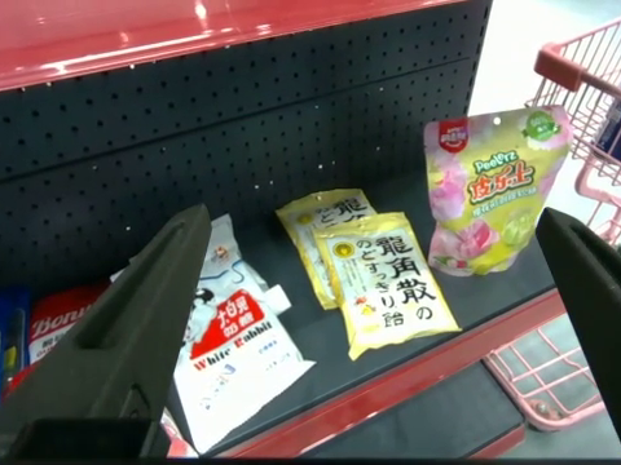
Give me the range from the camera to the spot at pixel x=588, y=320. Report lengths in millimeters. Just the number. 100
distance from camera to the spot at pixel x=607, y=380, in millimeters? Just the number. 91
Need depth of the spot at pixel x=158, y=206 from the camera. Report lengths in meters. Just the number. 0.552
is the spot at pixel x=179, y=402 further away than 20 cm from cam Yes
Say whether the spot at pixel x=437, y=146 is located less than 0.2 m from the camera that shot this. No
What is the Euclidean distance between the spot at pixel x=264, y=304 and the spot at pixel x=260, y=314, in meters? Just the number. 0.018
